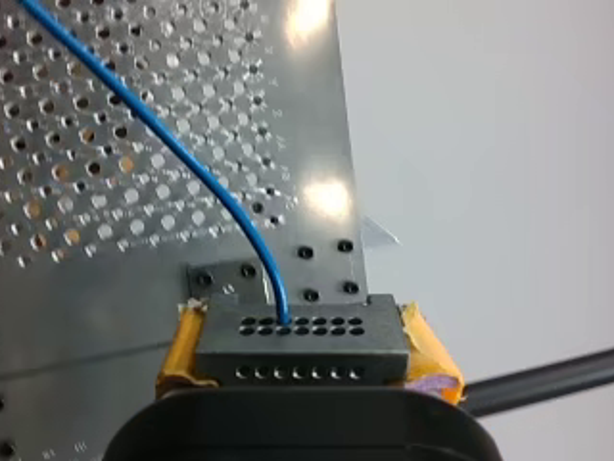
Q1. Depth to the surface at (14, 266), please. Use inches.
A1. approximately 14.0 in

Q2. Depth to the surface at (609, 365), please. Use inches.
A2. approximately 20.1 in

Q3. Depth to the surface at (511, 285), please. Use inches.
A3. approximately 19.2 in

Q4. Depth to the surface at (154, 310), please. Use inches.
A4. approximately 14.9 in

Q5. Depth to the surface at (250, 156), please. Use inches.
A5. approximately 15.3 in

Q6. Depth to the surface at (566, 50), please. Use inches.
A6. approximately 19.0 in

